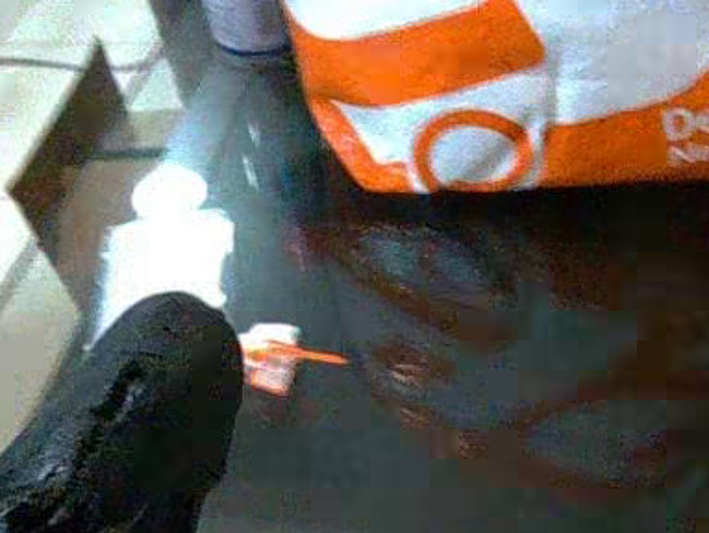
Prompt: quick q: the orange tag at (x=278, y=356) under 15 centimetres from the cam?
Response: no

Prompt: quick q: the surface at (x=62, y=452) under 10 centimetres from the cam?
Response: yes

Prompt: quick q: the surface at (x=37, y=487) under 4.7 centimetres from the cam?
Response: no

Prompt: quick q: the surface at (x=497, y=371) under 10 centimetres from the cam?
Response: no

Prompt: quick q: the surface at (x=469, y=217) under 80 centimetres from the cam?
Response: yes

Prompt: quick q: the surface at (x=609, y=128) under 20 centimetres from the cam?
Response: no

